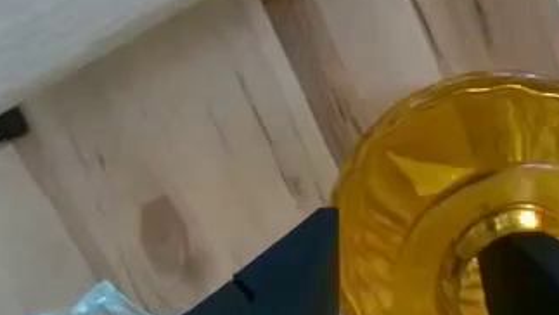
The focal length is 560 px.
Input: From the camera, how far is point (469, 141), in millimeters? Answer in a sentence.
Output: The depth of point (469, 141) is 95 mm.
Input: From the camera, how far is point (68, 308), in millimeters? Answer in a sentence.
Output: The depth of point (68, 308) is 217 mm.
Input: From the camera, how far is point (118, 12), in millimeters? Answer in a sentence.
Output: The depth of point (118, 12) is 147 mm.
Input: From the camera, how far is point (167, 82), in millimeters? Answer in a sentence.
Output: The depth of point (167, 82) is 196 mm.
Input: From the camera, how far is point (165, 192), in millimeters? Answer in a sentence.
Output: The depth of point (165, 192) is 203 mm.
Input: From the camera, how far is point (352, 59), in millimeters? Answer in a sentence.
Output: The depth of point (352, 59) is 184 mm.
